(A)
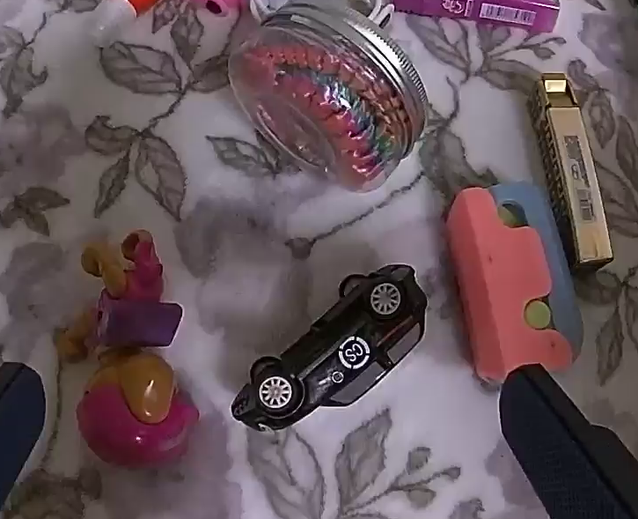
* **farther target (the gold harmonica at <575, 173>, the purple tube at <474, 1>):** The purple tube.
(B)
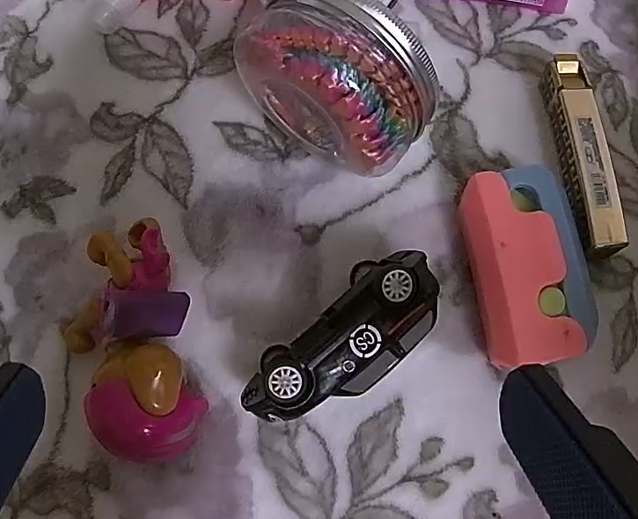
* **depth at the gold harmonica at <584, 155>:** 18.3 cm.
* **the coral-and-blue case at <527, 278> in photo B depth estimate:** 17.4 cm.
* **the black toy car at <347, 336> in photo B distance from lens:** 16.2 cm.
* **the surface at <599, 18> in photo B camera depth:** 22.1 cm.
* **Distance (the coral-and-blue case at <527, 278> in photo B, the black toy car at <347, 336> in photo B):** 6.5 cm.
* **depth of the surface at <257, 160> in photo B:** 21.2 cm.
